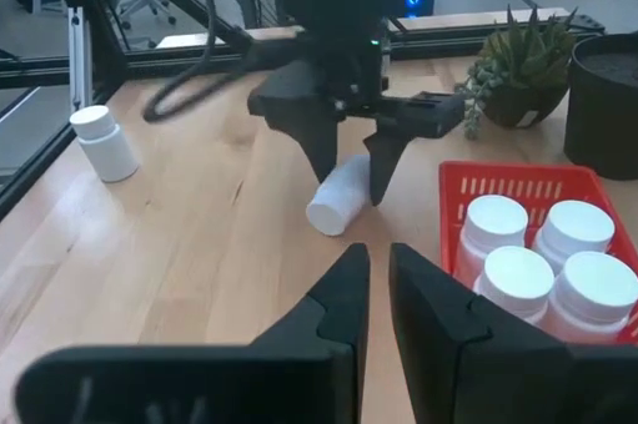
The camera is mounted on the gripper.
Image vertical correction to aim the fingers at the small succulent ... up
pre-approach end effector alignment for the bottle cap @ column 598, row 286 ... right: 0.119 metres; down: 0.058 metres
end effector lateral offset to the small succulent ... right: 0.162 metres
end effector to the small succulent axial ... 0.317 metres
